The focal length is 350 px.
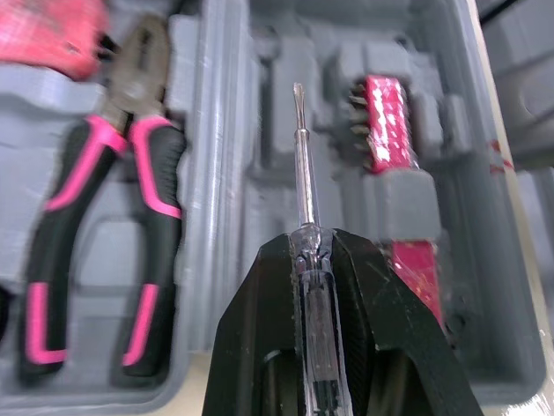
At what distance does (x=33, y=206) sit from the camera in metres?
0.132

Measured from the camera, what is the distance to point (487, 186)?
0.141m

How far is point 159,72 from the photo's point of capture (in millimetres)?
151

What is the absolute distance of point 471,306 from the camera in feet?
0.445

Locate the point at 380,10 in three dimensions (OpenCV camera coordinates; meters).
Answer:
(0.054, -0.102, 0.177)

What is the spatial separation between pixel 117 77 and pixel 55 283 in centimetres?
8.8

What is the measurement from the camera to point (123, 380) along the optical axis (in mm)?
121

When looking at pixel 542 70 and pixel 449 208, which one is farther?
pixel 542 70

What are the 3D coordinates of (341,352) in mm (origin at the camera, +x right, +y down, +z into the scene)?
(13, 30, 71)

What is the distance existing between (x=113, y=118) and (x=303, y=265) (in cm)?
10.6

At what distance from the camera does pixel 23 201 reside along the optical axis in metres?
0.133

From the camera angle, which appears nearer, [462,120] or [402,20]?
[462,120]

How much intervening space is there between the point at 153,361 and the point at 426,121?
0.146 meters

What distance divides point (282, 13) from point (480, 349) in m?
0.178

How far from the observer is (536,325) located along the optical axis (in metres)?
0.124

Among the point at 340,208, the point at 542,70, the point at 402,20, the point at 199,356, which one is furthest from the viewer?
the point at 542,70

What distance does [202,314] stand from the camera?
12.1 centimetres

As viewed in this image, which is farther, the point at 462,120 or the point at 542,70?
the point at 542,70

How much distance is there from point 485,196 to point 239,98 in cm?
11.1

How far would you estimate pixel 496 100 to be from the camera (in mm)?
161

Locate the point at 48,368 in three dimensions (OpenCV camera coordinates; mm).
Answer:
(-78, 55, 117)

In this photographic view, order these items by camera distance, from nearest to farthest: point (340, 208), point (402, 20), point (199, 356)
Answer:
1. point (199, 356)
2. point (340, 208)
3. point (402, 20)

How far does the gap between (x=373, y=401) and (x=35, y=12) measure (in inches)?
7.77
